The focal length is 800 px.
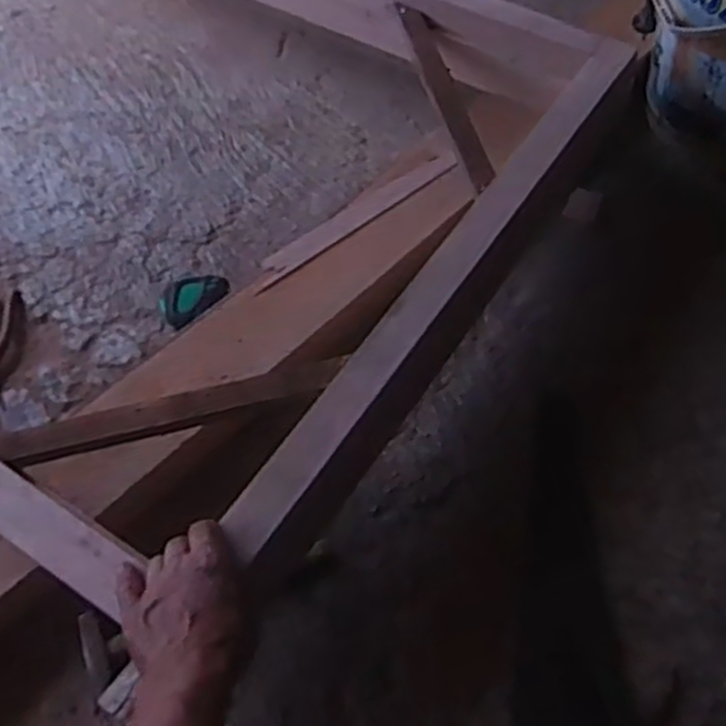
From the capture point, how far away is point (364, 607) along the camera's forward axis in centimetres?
80.1

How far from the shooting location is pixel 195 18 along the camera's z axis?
1.305 metres

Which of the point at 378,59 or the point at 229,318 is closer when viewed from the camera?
the point at 229,318

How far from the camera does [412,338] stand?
2.460 feet

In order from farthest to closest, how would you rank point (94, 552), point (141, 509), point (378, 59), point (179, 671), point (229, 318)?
point (378, 59), point (229, 318), point (141, 509), point (94, 552), point (179, 671)

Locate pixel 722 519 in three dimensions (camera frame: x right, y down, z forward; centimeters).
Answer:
(36.8, 15.9, 79.6)

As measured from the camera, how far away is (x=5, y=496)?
0.716 metres

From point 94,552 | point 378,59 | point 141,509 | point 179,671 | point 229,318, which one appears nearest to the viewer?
point 179,671

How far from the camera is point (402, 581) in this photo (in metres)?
0.815

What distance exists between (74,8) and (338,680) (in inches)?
45.25

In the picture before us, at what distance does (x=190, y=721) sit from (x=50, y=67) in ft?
3.607

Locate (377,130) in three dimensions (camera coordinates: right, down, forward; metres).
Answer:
(0.024, -0.335, 1.139)

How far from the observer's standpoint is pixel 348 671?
766 millimetres

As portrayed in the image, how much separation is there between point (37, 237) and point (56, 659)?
0.540 metres

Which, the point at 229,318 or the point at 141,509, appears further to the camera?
the point at 229,318

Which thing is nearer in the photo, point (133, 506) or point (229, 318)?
point (133, 506)

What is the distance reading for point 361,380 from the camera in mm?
740

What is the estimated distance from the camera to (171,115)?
119.1 centimetres

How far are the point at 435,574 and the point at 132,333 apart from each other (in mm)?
466

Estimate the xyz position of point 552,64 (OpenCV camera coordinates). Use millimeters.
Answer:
(236, -370, 958)

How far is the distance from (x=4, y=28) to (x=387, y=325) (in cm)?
97.0

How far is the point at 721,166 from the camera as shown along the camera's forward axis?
999mm

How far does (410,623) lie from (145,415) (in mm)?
320
